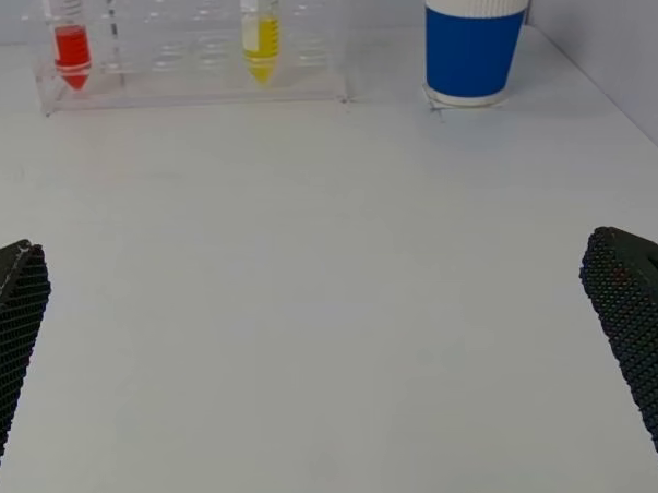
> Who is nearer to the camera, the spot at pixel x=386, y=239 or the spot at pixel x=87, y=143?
The spot at pixel x=386, y=239.
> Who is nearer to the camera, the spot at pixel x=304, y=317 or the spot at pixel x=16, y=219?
The spot at pixel x=304, y=317.
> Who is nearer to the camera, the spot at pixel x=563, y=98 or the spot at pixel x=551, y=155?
The spot at pixel x=551, y=155.
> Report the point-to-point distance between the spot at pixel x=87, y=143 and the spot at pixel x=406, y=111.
234mm.
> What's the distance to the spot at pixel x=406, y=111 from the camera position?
543mm.
